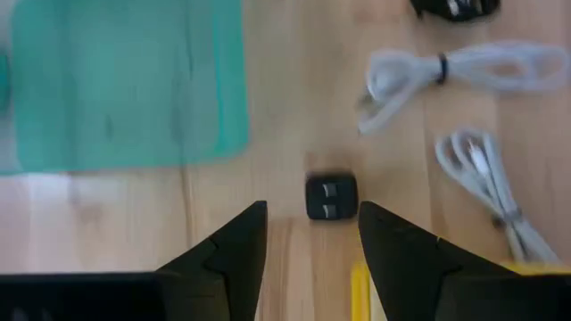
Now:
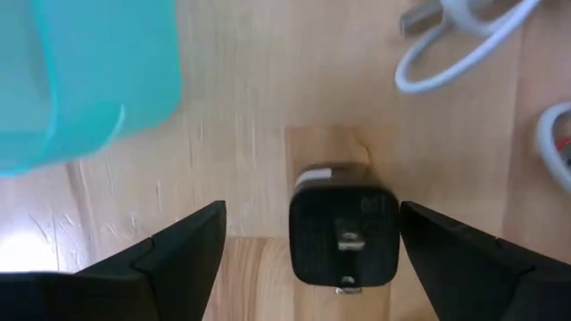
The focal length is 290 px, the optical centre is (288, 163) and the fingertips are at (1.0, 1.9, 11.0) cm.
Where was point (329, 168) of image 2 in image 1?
[327, 171]
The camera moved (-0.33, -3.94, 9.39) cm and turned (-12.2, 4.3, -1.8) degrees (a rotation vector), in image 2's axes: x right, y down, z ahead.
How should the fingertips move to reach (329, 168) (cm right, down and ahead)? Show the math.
Match in image 1: (327, 171)
Lens distortion: small
Without the rotation = (327, 171) rotated by (12.2, -4.3, 1.8) degrees = (306, 110)
Parallax in y = 110 − 168 = -58 px
Pixels from centre = 110 − 163 = -53 px
Depth = (focal length × move down − pixels from centre × move ahead) ÷ parallax = (290 × (-3.94) − (-53) × 9.39) ÷ (-58) = (-1142.6 − (-497.67)) ÷ (-58) = -644.93 ÷ (-58) = 11.1 cm
Right of the camera = (x − centre x) × depth ÷ focal length = (329 − 288) × 11.1 ÷ 290 = 1.6 cm
Down from the camera = (y − centre y) × depth ÷ focal length = (168 − 163) × 11.1 ÷ 290 = 0.2 cm
From the fingertips = (right, down, depth) − fingertips = (1.6, 0.2, 11.1) − (1.0, 1.9, 11.0) = (0.6, -1.7, 0.1) cm
Between the fingers? maybe
